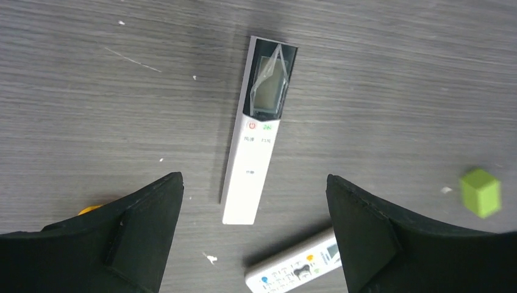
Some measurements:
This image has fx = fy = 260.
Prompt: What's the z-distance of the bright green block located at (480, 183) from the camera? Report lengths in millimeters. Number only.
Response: 288

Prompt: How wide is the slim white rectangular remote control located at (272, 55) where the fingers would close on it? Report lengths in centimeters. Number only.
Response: 3.2

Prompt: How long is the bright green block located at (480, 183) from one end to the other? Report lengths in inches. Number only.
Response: 2.2

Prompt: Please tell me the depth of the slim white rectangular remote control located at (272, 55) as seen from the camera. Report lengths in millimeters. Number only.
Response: 171

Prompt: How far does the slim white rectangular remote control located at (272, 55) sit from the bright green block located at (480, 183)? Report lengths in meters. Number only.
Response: 0.282

